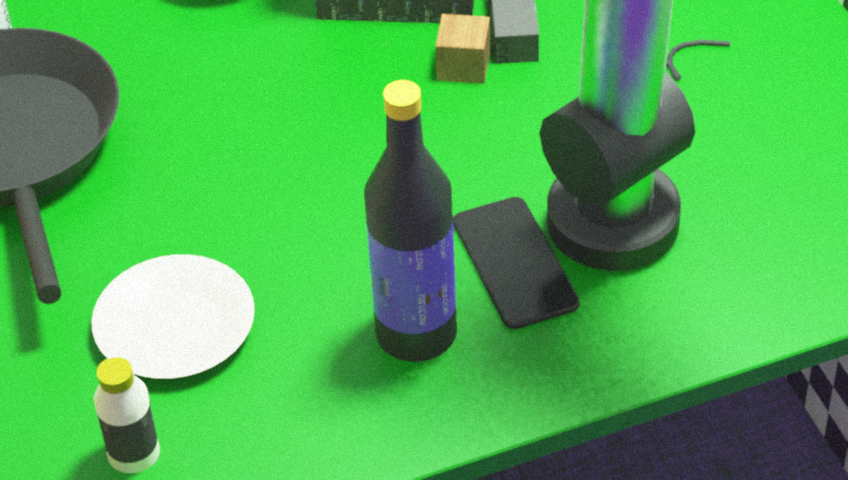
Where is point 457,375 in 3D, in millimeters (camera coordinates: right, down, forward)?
(30, 123, 1839)

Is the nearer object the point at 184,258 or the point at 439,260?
the point at 439,260

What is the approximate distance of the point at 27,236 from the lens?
189.7 cm

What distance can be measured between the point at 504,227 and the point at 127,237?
36.7 centimetres

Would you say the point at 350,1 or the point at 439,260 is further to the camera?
the point at 350,1

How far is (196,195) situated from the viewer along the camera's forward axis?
6.581 ft

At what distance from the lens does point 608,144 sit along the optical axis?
1806mm

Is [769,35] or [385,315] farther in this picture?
[769,35]

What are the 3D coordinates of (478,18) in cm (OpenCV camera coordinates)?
(5.6, -22.9, 209.5)

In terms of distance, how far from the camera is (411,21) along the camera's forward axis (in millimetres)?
2168

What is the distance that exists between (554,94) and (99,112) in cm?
46.8

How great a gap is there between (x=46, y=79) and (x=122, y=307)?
344 mm

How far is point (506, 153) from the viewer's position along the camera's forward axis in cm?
203.0

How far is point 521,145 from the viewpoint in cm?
203.7

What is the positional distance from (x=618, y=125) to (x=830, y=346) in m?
0.286

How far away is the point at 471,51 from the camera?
2.069 m

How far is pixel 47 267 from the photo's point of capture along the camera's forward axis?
1.853 meters
